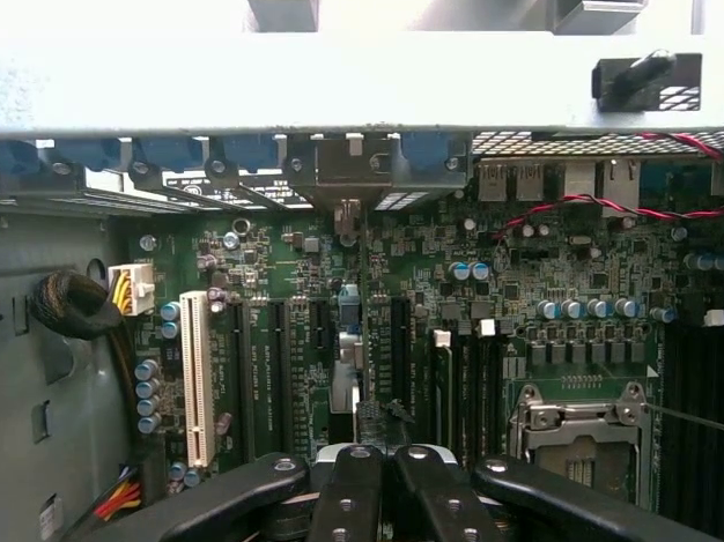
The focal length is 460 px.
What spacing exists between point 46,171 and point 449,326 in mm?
179

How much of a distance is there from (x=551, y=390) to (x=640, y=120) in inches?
7.34

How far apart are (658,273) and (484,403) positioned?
0.113 meters

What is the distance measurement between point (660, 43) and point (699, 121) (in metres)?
0.016

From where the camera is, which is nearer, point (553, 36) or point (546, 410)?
point (553, 36)

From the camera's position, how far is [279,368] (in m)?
0.231

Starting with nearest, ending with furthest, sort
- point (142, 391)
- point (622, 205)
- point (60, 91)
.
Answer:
point (60, 91) → point (622, 205) → point (142, 391)

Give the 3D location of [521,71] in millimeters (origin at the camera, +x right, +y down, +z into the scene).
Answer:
(28, -35, 79)

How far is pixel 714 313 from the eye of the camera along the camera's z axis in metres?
0.220

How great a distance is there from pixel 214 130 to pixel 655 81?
0.075 m

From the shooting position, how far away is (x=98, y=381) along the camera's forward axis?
211 mm

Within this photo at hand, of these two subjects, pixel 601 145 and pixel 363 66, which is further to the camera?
pixel 601 145

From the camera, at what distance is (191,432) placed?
8.67 inches

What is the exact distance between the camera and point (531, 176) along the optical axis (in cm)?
21.4

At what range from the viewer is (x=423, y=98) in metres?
0.079

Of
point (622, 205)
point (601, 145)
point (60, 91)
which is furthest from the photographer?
point (622, 205)

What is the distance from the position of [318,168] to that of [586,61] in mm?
63

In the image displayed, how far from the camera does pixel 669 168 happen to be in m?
0.224

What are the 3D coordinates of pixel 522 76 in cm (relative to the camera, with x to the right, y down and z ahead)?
(2.8, -3.4, 7.9)

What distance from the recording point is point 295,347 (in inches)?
9.15

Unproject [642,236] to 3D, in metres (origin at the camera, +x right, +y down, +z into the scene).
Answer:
(0.145, -0.018, 0.234)

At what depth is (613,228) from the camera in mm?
232

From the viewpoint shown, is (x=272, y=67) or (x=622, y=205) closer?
(x=272, y=67)
